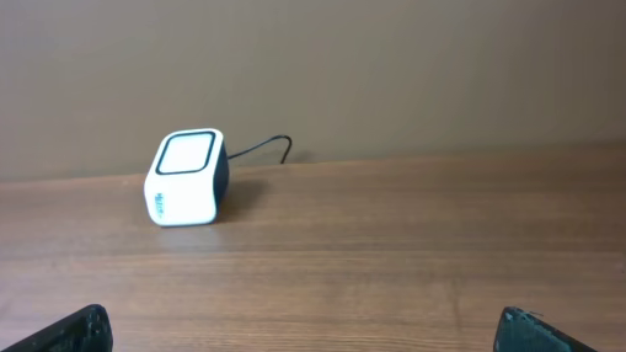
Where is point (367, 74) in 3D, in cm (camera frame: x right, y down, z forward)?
(7.9, -14.9, 58.9)

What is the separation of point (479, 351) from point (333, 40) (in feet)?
1.430

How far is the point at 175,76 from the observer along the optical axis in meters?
0.617

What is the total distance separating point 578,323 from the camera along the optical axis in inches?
12.15

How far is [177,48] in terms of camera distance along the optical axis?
597 mm

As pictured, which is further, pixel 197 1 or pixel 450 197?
pixel 197 1

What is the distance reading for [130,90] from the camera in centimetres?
63.4

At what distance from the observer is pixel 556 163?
544 mm

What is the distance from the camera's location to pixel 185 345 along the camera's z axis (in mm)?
330

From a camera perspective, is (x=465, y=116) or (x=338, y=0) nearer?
(x=338, y=0)

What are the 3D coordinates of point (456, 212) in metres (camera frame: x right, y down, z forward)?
(0.167, 0.042, 0.465)

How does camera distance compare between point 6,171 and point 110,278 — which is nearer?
point 110,278

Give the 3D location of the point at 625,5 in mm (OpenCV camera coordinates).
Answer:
(400, -218, 517)

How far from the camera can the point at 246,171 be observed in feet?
2.082

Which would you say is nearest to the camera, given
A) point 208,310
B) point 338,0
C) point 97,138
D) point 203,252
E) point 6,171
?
point 208,310

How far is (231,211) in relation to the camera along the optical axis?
52.8cm

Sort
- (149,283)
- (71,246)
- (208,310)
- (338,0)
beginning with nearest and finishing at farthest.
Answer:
(208,310), (149,283), (71,246), (338,0)

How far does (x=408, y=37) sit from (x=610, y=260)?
1.182 ft

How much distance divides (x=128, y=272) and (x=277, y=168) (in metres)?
0.279

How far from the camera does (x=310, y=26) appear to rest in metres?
0.566

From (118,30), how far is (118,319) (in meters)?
0.435

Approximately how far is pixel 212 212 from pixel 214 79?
22.9 cm

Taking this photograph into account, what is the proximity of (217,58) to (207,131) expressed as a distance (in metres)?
0.123
